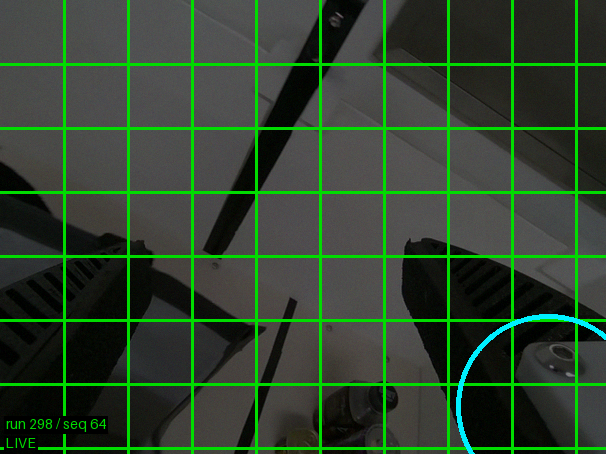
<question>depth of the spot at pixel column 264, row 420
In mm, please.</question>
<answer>roughly 580 millimeters</answer>
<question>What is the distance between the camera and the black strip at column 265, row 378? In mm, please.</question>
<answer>roughly 623 millimeters</answer>
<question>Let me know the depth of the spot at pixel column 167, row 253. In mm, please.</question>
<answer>roughly 680 millimeters</answer>
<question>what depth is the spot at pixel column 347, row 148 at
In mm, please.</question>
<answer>roughly 518 millimeters</answer>
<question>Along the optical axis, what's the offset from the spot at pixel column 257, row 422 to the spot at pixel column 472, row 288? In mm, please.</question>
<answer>roughly -483 millimeters</answer>
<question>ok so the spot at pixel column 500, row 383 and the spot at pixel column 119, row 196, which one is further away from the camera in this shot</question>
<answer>the spot at pixel column 119, row 196</answer>
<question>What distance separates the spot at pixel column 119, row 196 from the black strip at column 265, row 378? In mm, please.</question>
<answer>roughly 420 millimeters</answer>
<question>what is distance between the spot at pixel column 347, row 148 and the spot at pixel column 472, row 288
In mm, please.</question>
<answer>roughly 446 millimeters</answer>
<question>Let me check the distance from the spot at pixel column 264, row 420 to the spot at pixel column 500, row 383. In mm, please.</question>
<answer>roughly 595 millimeters</answer>
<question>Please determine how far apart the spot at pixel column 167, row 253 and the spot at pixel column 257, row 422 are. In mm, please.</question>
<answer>roughly 327 millimeters</answer>
